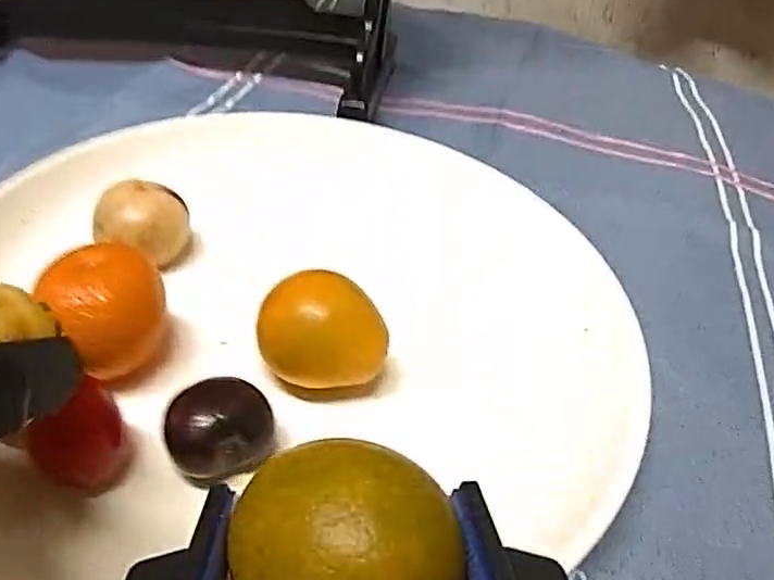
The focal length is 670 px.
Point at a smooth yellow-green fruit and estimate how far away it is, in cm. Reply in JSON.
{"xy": [342, 547], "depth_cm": 9.3}
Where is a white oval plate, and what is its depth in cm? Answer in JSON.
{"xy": [511, 386], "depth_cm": 22.4}
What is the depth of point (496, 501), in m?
0.189
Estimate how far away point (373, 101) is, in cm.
36.5
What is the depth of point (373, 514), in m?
0.096
